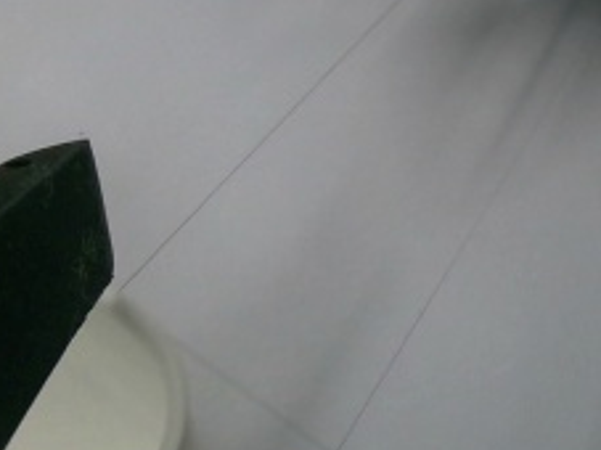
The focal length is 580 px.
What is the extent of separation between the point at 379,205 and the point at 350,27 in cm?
10.1

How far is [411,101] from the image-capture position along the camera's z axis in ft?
0.836

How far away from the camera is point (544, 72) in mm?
267

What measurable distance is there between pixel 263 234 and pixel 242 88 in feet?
0.241

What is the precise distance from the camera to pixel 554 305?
0.684ft

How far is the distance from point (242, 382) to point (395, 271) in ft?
0.223

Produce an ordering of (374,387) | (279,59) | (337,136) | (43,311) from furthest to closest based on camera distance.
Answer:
(279,59) > (337,136) > (374,387) > (43,311)

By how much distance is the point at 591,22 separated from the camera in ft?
0.938

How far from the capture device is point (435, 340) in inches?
7.94

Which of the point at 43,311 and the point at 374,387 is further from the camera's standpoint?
the point at 374,387

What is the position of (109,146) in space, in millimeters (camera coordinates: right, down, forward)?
(-76, -32, 239)

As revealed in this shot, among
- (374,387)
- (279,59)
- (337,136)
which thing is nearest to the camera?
(374,387)

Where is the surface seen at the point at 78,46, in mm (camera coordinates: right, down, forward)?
(-99, -80, 266)

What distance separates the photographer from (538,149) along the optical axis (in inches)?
9.59

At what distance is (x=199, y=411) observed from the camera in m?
0.190

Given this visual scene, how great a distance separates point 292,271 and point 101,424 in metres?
0.079

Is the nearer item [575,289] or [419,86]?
[575,289]

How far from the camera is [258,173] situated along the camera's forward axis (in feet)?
0.770

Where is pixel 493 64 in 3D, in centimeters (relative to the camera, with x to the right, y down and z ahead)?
(9.4, -7.8, 26.8)

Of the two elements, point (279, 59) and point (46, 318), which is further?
point (279, 59)

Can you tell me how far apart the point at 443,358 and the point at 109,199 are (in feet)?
0.451

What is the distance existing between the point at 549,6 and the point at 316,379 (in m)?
0.231

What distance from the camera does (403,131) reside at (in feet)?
0.808
